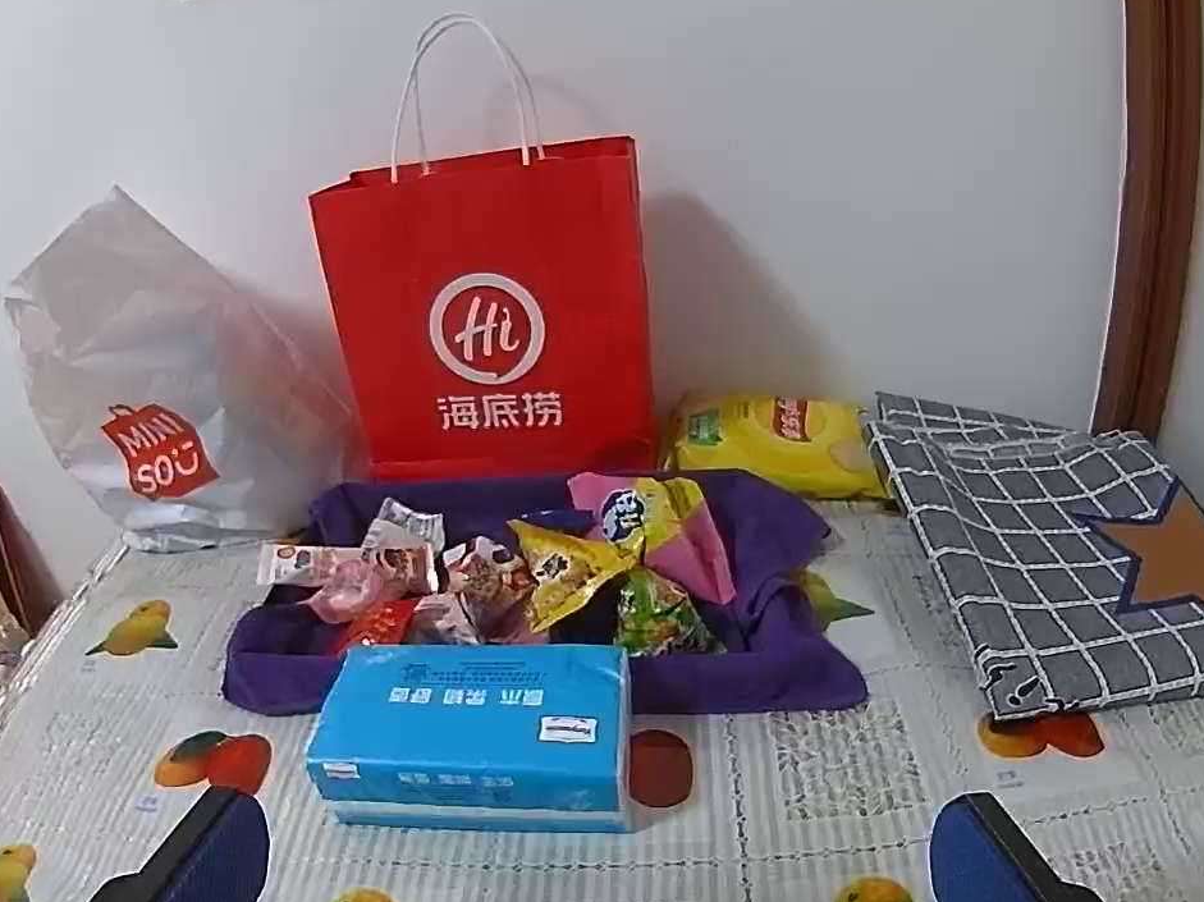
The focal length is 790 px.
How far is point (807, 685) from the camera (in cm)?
43.4
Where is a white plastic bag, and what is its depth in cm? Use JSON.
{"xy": [175, 401], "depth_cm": 51.4}
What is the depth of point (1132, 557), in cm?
48.0
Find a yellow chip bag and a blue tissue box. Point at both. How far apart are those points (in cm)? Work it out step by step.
Yellow chip bag: at (567, 568), depth ≈ 45.1 cm
Blue tissue box: at (425, 736), depth ≈ 36.1 cm
Offset across the image ≈ 10.2 cm
Depth offset = 45.1 - 36.1 = 9.0 cm
Total distance = √(offset across the image² + depth offset²) = √(10.2² + 9.0²) = 13.6 cm
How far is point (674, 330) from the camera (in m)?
0.652
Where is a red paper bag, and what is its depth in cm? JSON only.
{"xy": [489, 297], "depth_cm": 51.8}
